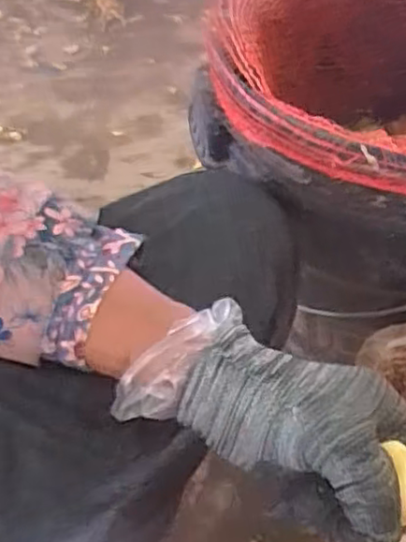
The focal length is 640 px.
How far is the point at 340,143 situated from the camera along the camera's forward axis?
1.311ft

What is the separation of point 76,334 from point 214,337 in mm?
77

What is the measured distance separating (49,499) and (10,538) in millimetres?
25

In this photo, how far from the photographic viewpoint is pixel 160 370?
0.320 m

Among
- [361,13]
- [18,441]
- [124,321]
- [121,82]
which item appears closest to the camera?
[124,321]

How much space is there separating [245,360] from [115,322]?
74 millimetres

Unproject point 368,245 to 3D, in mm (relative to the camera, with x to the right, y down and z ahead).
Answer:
(124, -19, 473)

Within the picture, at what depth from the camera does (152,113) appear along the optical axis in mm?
1087

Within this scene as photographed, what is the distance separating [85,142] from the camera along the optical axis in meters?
1.059

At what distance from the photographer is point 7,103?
1137 mm

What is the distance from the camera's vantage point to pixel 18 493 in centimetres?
37.4

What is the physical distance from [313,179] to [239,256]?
0.079m

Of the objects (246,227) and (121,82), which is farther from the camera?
(121,82)

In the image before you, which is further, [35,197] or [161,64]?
[161,64]

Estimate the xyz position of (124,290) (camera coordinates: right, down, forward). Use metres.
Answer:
(-0.040, 0.009, 0.356)

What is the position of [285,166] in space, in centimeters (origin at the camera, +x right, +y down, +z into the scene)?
(5.9, -7.5, 45.2)

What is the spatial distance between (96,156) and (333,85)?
0.467m

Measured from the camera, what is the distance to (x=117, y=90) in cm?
118.2

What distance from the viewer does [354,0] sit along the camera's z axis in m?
0.636

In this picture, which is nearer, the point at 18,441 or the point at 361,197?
the point at 18,441

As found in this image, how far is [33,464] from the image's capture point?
380 mm

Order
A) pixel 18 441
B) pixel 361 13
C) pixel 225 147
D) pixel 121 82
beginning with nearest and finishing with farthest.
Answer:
1. pixel 18 441
2. pixel 225 147
3. pixel 361 13
4. pixel 121 82

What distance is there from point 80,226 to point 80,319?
0.199 feet
